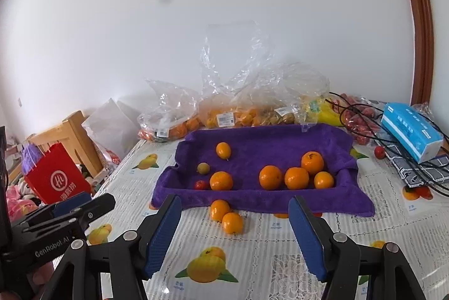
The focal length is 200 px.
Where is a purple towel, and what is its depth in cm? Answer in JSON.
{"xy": [280, 145], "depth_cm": 43.7}
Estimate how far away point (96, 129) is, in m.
0.585
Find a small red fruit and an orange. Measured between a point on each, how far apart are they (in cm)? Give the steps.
Small red fruit: at (201, 184), depth ≈ 35.4 cm
Orange: at (296, 177), depth ≈ 30.4 cm
Difference in the image plane ≈ 16.2 cm
Depth difference = 35.4 − 30.4 = 5.0 cm
Total distance = √(difference in the image plane² + depth difference²) = √(16.2² + 5.0²) = 17.0 cm
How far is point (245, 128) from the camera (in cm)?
46.8
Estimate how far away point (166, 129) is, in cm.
53.0
